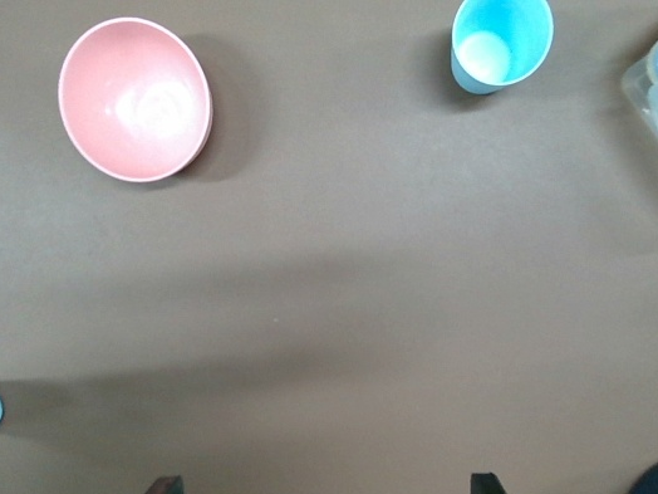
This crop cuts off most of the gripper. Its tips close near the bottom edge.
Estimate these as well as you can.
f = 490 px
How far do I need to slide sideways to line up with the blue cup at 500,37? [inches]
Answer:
5.5in to the right
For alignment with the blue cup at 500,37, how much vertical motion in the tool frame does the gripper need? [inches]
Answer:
10.6in up
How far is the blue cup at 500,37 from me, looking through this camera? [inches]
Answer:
17.3in
